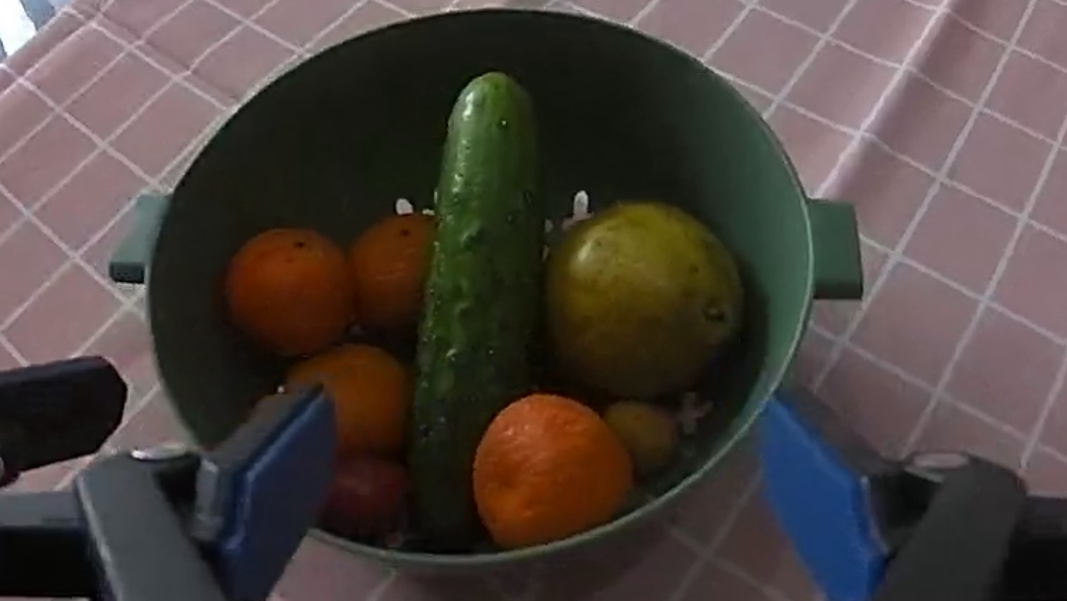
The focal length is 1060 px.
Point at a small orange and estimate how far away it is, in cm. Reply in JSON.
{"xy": [549, 462], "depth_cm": 27.9}
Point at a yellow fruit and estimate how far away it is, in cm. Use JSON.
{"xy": [642, 289], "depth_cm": 31.7}
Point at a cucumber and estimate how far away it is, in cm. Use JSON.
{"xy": [485, 277], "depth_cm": 32.1}
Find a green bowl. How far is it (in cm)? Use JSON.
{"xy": [344, 137], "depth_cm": 37.4}
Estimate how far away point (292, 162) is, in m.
0.36
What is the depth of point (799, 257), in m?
0.30
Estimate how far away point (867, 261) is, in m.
0.39
